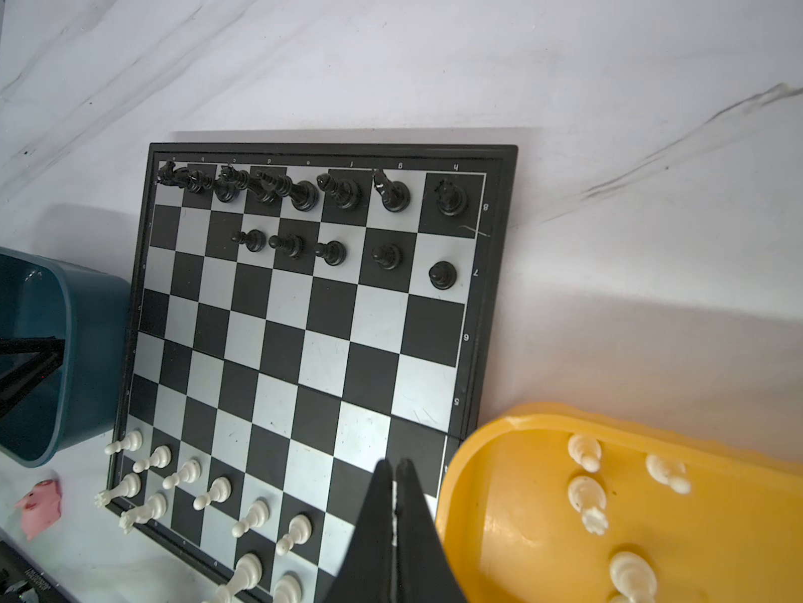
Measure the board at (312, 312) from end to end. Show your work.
Real size ≈ 28.5 cm
Edge pixels: (280, 576), (333, 144)
Size in the image = √((333 - 280)² + (576 - 144)²) = 435 px
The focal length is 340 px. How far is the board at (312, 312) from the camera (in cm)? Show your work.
Distance = focal length · real size / size in the image = 340 · 28.5 / 435 = 22.3 cm
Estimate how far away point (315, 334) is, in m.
0.233
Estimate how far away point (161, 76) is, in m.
0.336
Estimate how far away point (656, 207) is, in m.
0.179
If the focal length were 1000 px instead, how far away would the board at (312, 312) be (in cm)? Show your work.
Distance = focal length · real size / size in the image = 1000 · 28.5 / 435 = 65.5 cm
